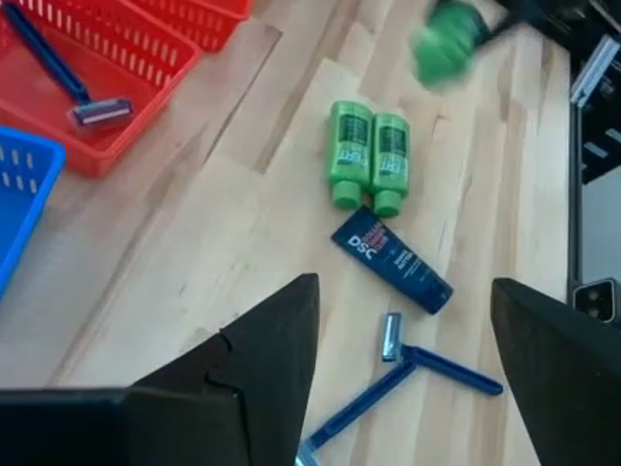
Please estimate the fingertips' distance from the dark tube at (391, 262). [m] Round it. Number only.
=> 0.26
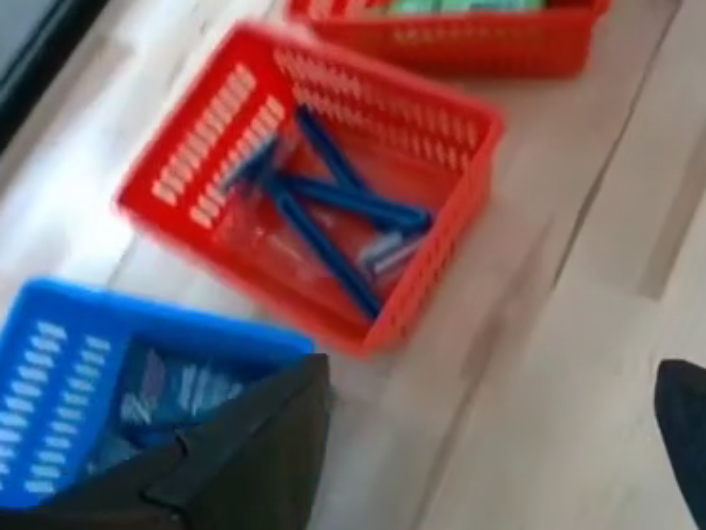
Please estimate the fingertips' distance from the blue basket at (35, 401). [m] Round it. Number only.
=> 0.27
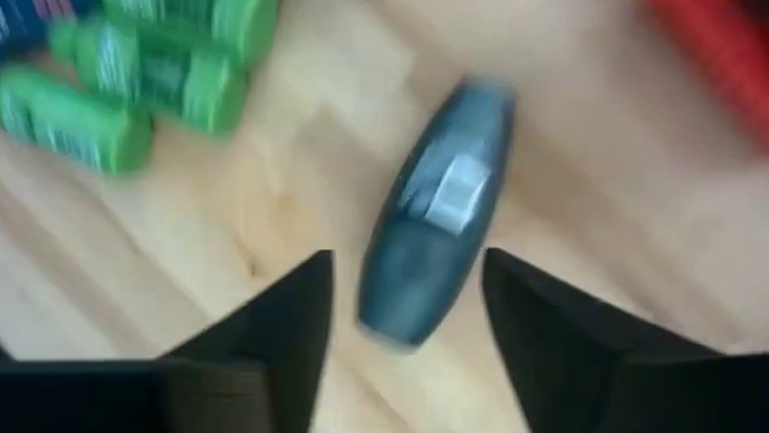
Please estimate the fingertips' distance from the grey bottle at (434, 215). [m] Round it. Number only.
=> 0.06
